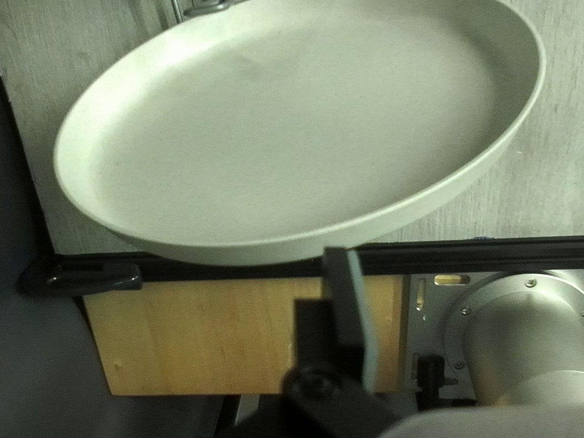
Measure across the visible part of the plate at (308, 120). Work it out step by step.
Actual size ≈ 23.8 cm
Edges: (60, 187), (545, 55)
Apparent size = √((545 - 60)² + (187 - 55)²) = 503 px
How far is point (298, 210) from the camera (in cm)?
28.0
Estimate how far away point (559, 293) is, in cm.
47.2
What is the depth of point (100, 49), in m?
0.449
